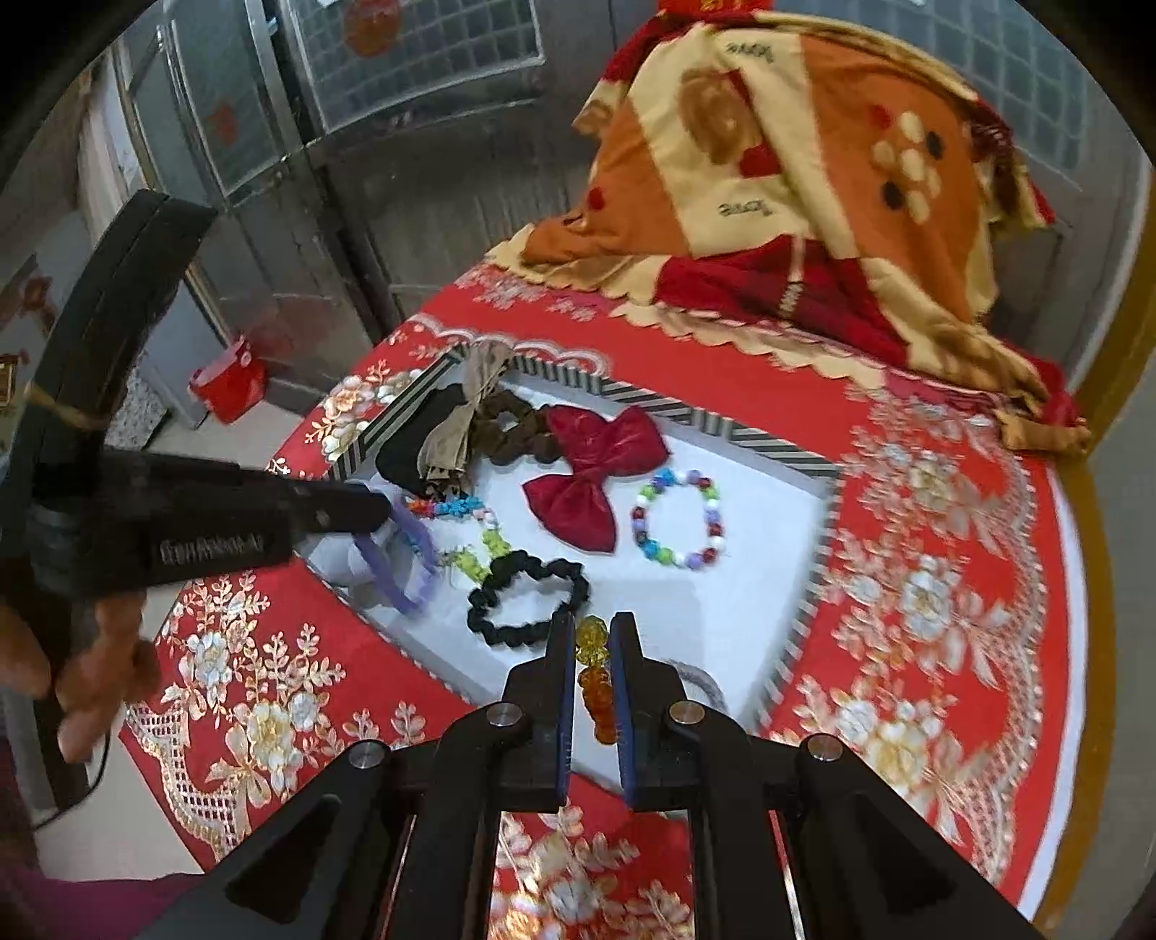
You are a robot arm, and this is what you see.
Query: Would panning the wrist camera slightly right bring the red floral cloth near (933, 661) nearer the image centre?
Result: Yes.
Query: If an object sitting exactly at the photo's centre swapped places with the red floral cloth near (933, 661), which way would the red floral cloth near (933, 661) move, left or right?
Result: Left.
